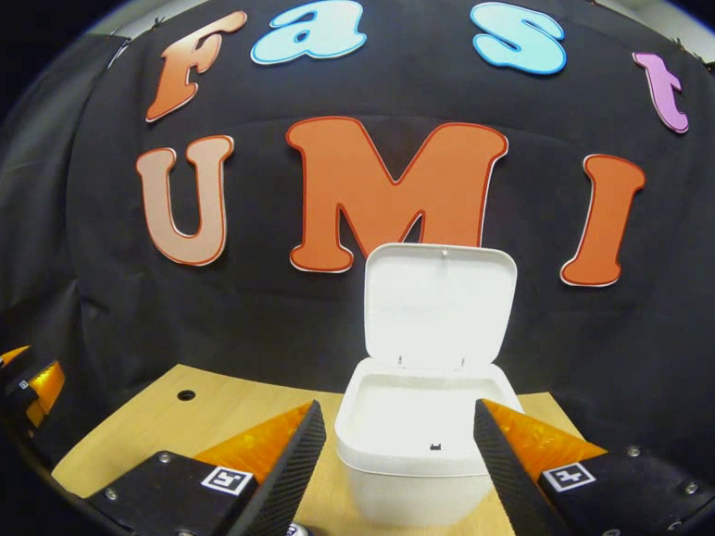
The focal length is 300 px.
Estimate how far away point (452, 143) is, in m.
0.415
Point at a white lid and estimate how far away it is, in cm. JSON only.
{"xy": [439, 292], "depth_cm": 36.6}
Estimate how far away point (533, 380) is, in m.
0.635
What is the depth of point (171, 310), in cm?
57.7
